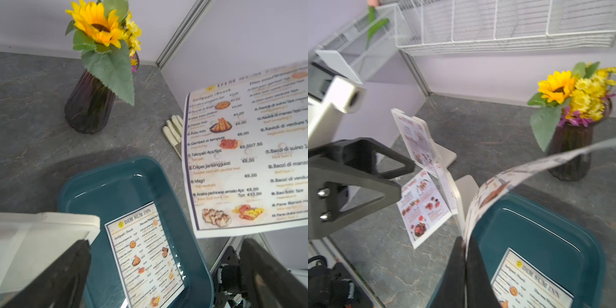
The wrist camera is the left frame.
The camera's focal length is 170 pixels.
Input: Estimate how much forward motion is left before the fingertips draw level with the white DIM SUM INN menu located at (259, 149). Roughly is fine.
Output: 7 cm
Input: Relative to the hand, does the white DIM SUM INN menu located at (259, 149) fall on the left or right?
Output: Right
